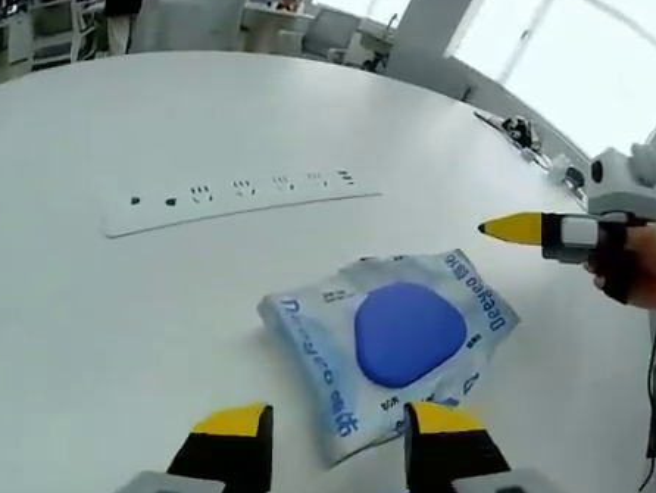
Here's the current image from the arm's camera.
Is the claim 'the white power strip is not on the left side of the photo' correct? No.
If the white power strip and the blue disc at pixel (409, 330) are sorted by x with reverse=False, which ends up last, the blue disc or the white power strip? The blue disc.
